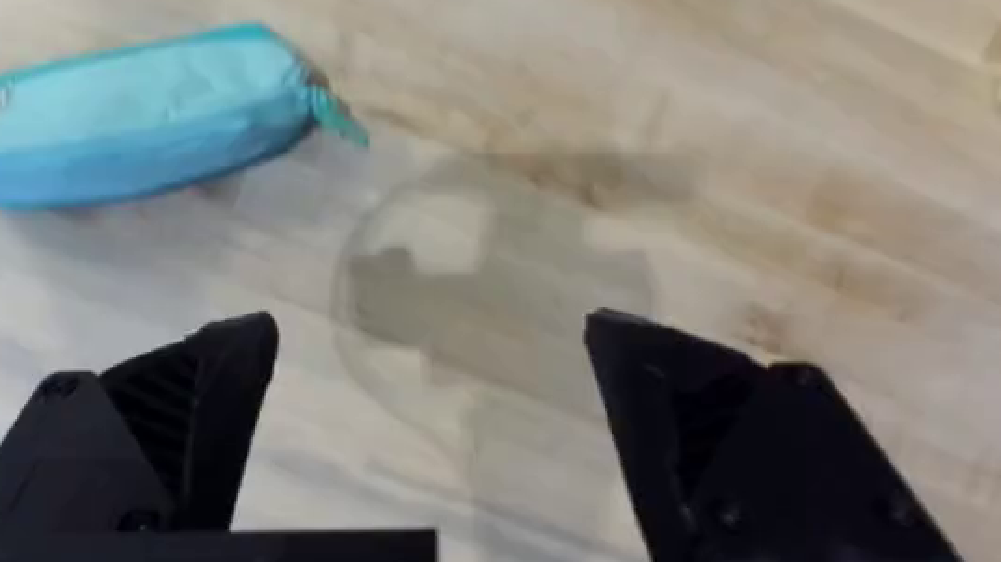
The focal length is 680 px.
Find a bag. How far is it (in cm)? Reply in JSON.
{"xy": [123, 123], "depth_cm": 36.8}
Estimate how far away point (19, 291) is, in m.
0.449
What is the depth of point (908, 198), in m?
0.458
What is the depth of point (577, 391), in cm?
46.8
